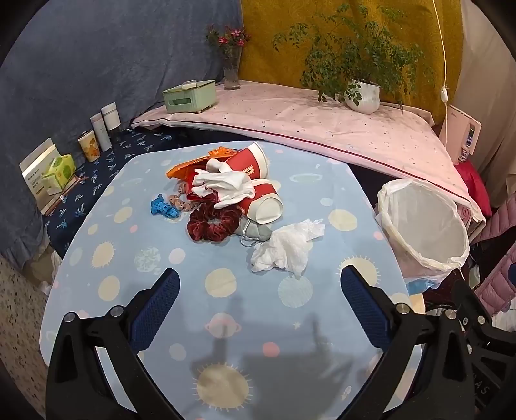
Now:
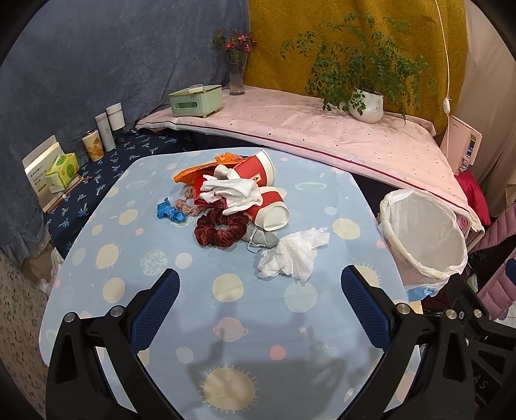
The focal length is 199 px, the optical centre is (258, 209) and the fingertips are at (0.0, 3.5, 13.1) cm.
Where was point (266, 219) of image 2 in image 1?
[259, 212]
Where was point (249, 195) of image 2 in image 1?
[240, 188]
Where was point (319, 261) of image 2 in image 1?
[314, 253]
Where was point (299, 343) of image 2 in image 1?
[293, 339]
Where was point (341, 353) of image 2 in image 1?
[337, 350]
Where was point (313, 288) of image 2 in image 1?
[308, 281]
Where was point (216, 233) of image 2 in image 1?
[208, 228]
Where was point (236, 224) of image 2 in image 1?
[228, 217]
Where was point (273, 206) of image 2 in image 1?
[266, 198]
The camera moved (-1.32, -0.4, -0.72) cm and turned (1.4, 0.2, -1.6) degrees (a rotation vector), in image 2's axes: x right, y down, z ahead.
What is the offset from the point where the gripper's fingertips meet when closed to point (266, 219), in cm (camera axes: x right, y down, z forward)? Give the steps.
In image 1: (259, 212)
Lens distortion: small
With the camera's turn undone = (259, 212) rotated by (-1.4, -0.2, 1.6) degrees = (258, 217)
Parallax in x = 258 - 266 = -8 px, too small to triangulate
Estimated depth ≈ 31.1 cm
Right of the camera = (x - centre x) · depth / focal length = (266 - 258) · 31.1 / 199 = 1.3 cm
Down from the camera = (y - centre y) · depth / focal length = (219 - 209) · 31.1 / 199 = 1.6 cm
From the fingertips = (right, down, depth) - fingertips = (1.3, 1.6, 31.1) - (0.0, 3.5, 13.1) = (1.3, -1.9, 18.0) cm
Is that point where the fingertips would close? no
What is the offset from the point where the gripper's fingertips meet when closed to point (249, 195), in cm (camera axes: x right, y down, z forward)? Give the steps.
In image 1: (240, 188)
Lens distortion: small
With the camera's turn undone = (240, 188) rotated by (-1.4, -0.2, 1.6) degrees = (240, 192)
Parallax in x = 240 - 249 = -9 px, too small to triangulate
Estimated depth ≈ 32.2 cm
Right of the camera = (x - centre x) · depth / focal length = (249 - 258) · 32.2 / 199 = -1.5 cm
Down from the camera = (y - centre y) · depth / focal length = (195 - 209) · 32.2 / 199 = -2.3 cm
From the fingertips = (right, down, depth) - fingertips = (-1.5, -2.3, 32.2) - (0.0, 3.5, 13.1) = (-1.5, -5.8, 19.1) cm
Is that point where the fingertips would close? no
